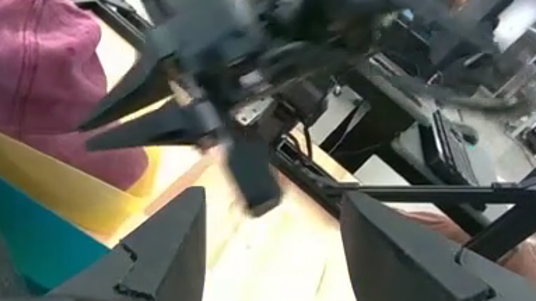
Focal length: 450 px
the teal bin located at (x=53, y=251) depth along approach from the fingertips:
19.4 cm
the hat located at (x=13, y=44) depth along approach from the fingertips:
26.5 cm
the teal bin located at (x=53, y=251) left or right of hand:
Left
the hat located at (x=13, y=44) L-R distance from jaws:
19.2 cm to the left
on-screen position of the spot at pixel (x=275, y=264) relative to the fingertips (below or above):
Below
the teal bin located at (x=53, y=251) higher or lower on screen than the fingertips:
Lower
